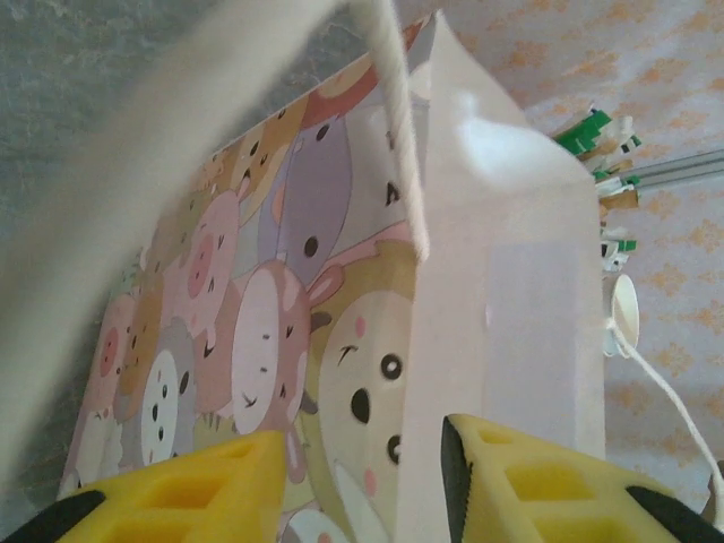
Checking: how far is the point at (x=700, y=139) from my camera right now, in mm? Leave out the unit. 739
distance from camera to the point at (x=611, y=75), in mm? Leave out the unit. 614
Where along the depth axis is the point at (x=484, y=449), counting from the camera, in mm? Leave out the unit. 74
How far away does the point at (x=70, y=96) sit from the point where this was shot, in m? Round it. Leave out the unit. 0.29
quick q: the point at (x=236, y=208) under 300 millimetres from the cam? yes
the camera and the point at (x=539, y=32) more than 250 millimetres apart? yes
